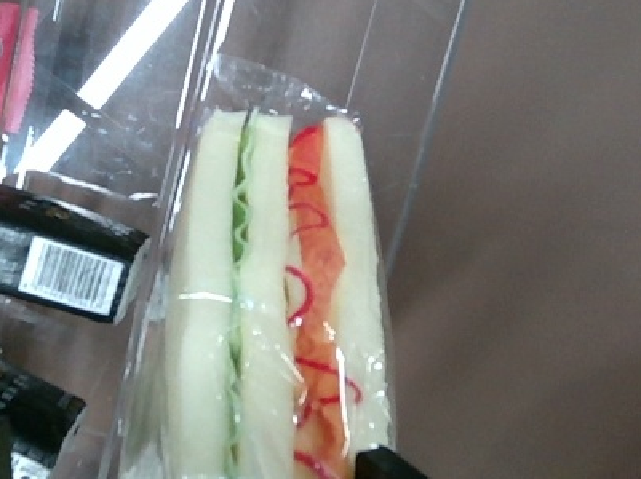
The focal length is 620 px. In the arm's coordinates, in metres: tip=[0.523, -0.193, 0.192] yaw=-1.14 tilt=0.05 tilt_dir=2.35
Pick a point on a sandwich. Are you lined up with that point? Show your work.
Sandwich: pixel (269, 355)
Spot straight below the gripper: (197, 422)
Error right in the picture ≈ 0.018 m
Error up in the picture ≈ 0.022 m
Picture right, in the arm's axes = (cos(yaw), sin(yaw)) = (cos(-1.14), sin(-1.14)) = (0.418, -0.909)
Picture up, in the arm's axes = (-sin(yaw), cos(yaw)) = (0.909, 0.418)
Move = error right · picture right + error up · picture up = 0.018 · (0.418, -0.909) + 0.022 · (0.909, 0.418) = (0.028, -0.007) m
Target = tip + move = (0.523, -0.193) + (0.028, -0.007) = (0.551, -0.200) m
Distance to move = √(0.028² + (-0.007)²) = 0.029 m
Lined up (within 0.02 m)? 0.029 ≥ 0.02, so no
